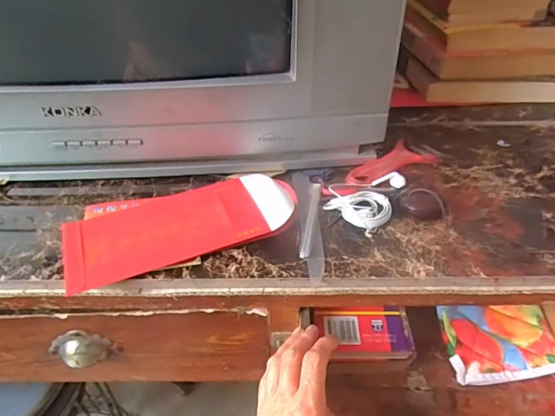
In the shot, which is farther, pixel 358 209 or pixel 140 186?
pixel 140 186

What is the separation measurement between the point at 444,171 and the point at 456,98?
0.175 m

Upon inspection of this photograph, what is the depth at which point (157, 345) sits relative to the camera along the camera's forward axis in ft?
1.492

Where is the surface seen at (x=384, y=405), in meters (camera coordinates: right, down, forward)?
(0.117, 0.215, 0.451)

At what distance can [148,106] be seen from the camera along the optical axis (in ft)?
1.280

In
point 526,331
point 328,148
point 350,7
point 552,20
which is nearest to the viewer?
point 350,7

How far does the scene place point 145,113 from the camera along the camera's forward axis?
39.4 centimetres

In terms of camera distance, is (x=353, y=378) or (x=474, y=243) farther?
(x=353, y=378)

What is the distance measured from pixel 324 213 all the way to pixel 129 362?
0.934 feet

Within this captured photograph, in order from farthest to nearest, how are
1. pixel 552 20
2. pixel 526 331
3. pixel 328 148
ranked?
pixel 552 20
pixel 526 331
pixel 328 148

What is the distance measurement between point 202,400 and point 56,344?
71.7 cm

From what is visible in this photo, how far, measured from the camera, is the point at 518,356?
0.477 meters

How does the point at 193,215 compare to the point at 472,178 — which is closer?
the point at 193,215

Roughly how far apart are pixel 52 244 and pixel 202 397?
2.749ft

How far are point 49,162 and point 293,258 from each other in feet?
0.904

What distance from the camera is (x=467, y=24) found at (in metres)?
0.545

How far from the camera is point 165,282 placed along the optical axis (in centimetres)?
34.0

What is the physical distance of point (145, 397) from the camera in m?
1.074

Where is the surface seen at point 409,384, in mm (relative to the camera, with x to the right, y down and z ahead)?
(147, 197, 462)

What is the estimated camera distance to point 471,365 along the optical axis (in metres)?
0.464

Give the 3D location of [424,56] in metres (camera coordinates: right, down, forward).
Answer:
(0.214, -0.221, 0.604)

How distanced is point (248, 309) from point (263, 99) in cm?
21.2

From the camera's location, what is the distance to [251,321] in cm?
43.5
